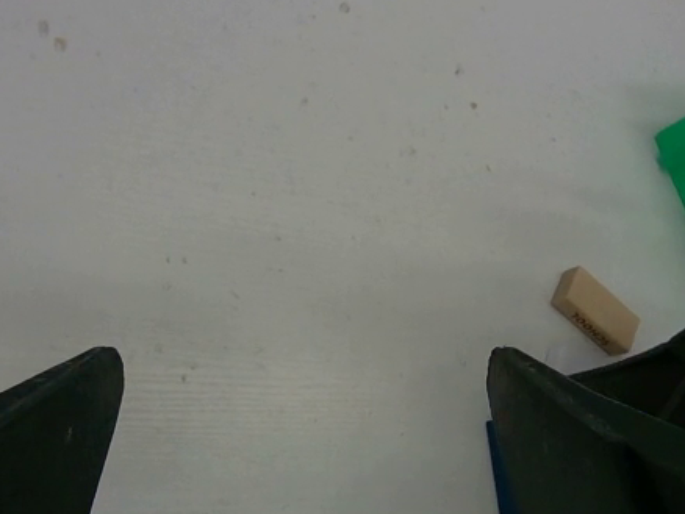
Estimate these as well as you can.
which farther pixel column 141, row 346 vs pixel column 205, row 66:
pixel column 205, row 66
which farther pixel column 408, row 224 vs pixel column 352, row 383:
pixel column 408, row 224
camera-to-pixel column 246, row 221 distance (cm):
32.6
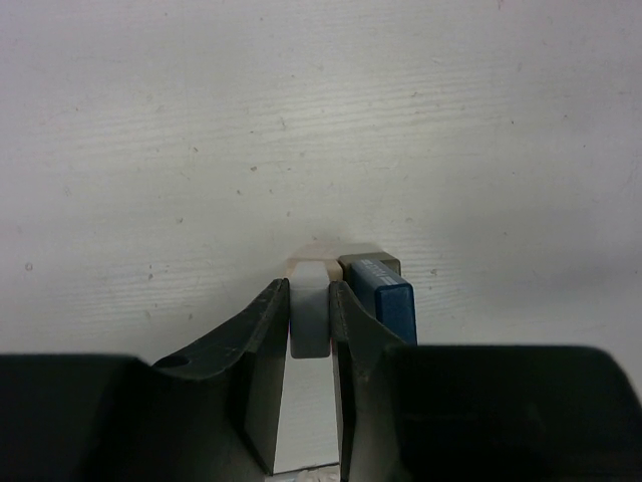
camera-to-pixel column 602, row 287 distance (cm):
25.2
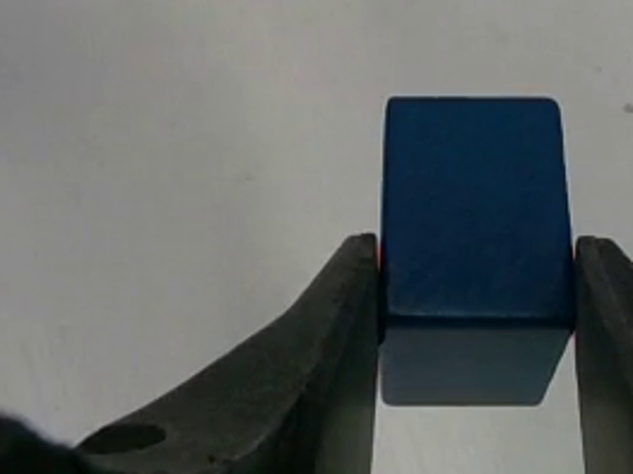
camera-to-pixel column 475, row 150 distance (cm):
14.6
